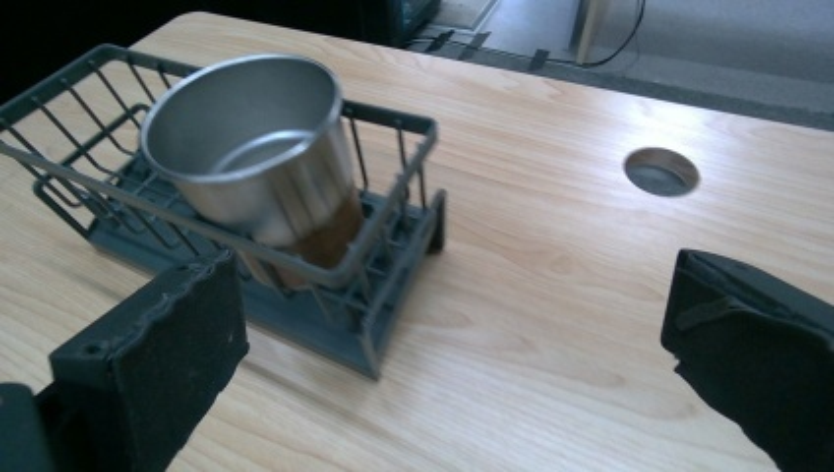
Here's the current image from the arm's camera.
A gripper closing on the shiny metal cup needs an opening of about 8.5 cm.
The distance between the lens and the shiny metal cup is 20.5 cm.
